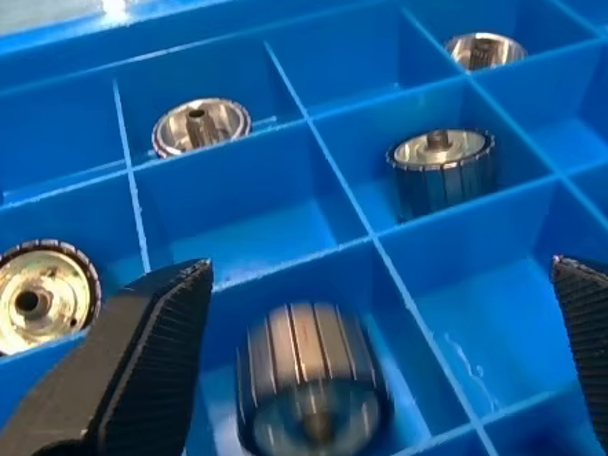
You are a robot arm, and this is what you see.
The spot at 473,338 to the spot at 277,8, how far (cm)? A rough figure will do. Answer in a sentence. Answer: It comes to 12 centimeters.
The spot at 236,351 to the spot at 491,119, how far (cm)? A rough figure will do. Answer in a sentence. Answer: It comes to 10 centimeters.
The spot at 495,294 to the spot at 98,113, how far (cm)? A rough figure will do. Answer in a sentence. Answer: It comes to 14 centimeters.
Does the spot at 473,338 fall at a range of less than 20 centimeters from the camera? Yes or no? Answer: yes
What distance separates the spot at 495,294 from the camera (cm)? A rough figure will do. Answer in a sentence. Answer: The depth is 16 centimeters.
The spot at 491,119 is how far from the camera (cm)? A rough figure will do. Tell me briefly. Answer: 17 centimeters, roughly.
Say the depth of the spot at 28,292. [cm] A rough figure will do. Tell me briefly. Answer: About 15 centimeters from the camera.
